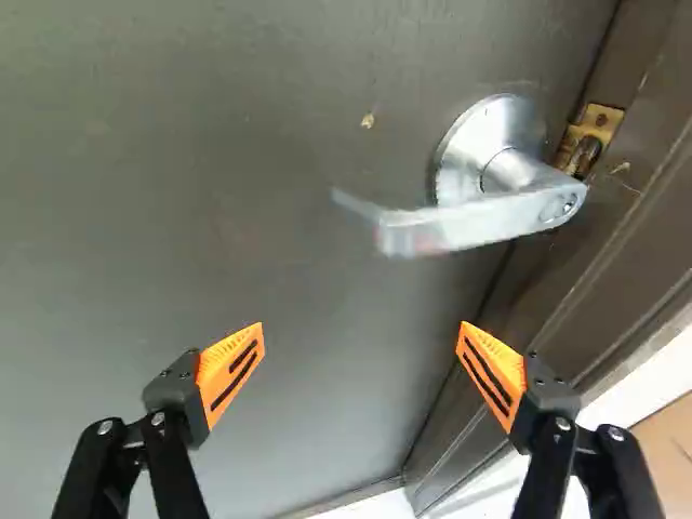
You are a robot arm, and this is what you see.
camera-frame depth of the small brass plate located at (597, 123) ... 16.7 cm
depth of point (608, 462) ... 9.1 cm
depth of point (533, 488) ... 8.1 cm
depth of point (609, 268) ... 17.8 cm
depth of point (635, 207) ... 15.6 cm
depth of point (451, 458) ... 46.1 cm
